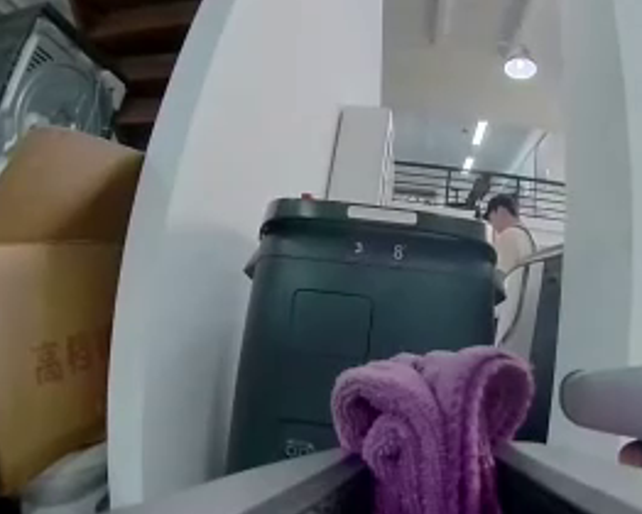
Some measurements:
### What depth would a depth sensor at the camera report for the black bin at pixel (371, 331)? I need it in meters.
0.696

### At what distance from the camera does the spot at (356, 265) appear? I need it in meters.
0.723

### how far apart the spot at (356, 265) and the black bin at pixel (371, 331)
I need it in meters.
0.132

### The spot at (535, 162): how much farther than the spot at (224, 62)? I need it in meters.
4.452

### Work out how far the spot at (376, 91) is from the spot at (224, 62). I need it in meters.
2.501

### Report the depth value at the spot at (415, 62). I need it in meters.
5.285

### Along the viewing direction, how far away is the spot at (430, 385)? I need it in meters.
0.086

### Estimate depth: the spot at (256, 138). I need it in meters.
1.070

